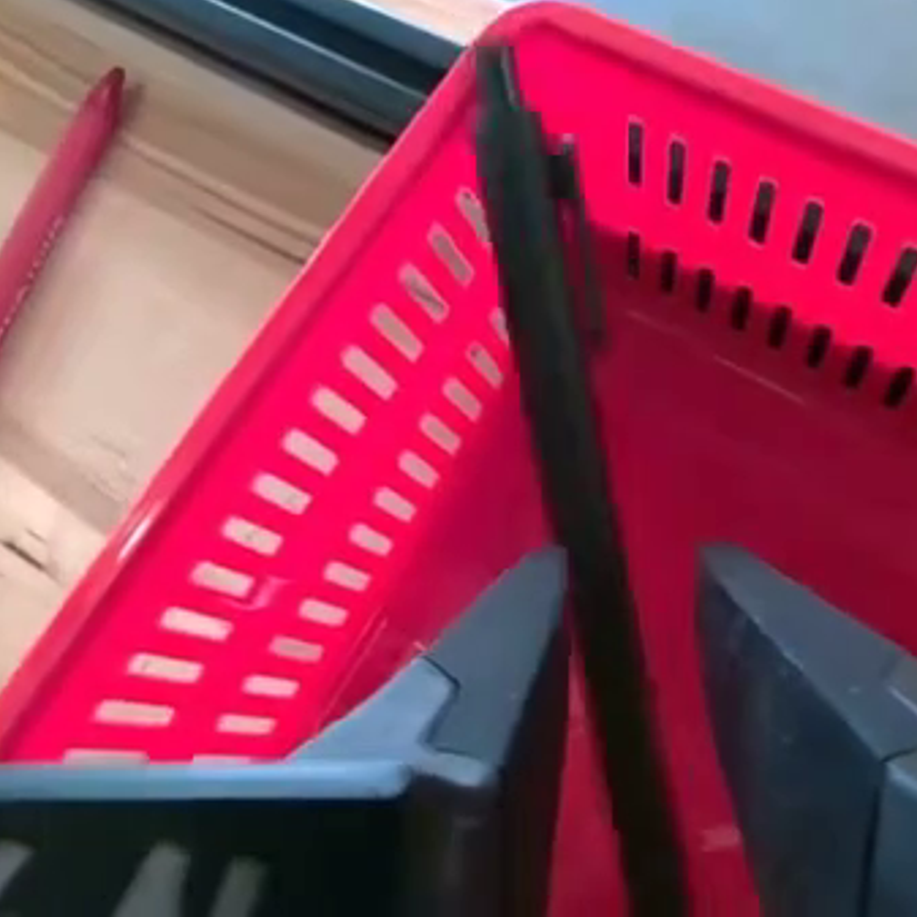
If the red crayon at column 17, row 246 were pushed straight toward the thin dark pen at column 542, row 346, which way would it move from the camera's view, left or right? Answer in JSON.
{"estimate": "right"}
Towing the red crayon at column 17, row 246 and the thin dark pen at column 542, row 346 away from the lens together, is the red crayon at column 17, row 246 the trailing one? Answer in JSON.
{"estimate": "no"}
Imagine looking back at the camera from the far side of the scene. Would the thin dark pen at column 542, row 346 be on your right or left compared to the red crayon at column 17, row 246? Answer in JSON.
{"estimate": "left"}
When the red bin at column 899, row 482 is dragged toward the photo's centre, which side of it trails, left or right? Answer in JSON.
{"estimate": "right"}
